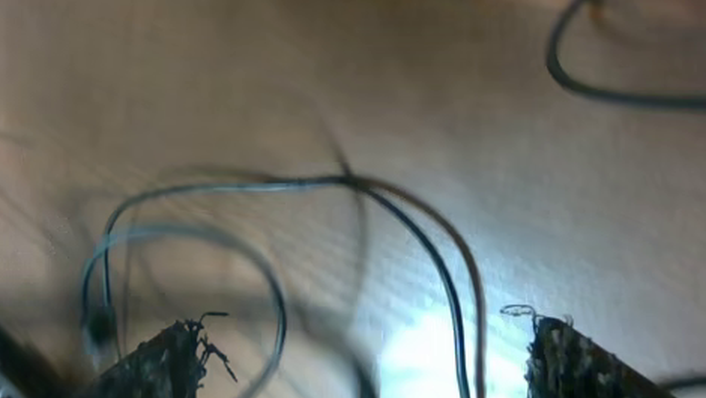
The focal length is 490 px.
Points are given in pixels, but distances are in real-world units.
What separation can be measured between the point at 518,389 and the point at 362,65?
7.35 inches

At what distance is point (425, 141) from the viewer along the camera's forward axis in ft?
0.835

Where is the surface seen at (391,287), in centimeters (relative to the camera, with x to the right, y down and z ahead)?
(2.1, 4.9, 27.1)

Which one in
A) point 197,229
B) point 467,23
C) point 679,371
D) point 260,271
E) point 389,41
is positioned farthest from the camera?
point 197,229

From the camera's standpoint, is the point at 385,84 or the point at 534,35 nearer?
the point at 534,35

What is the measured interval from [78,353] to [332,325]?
273 mm

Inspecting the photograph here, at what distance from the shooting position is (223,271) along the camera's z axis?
333 millimetres

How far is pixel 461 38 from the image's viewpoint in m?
0.241

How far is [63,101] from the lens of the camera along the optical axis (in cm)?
41.3

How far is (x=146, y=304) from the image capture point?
0.375 m

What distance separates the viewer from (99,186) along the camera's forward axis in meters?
0.395

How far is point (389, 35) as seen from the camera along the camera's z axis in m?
0.260

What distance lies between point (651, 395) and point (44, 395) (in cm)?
50.6

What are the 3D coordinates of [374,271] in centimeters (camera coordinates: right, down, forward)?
(1.2, 4.0, 27.5)

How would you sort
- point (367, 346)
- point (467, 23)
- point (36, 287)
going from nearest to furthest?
1. point (467, 23)
2. point (367, 346)
3. point (36, 287)

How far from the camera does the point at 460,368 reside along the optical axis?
0.833 ft

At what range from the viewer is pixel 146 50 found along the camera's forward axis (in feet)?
1.170

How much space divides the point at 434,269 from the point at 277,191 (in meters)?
0.110

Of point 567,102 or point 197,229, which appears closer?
point 567,102

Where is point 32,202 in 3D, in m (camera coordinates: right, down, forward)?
(-0.296, 0.003, 0.448)

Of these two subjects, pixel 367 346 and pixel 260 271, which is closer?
pixel 367 346

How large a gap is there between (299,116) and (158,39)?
139 mm

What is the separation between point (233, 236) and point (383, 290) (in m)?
0.113
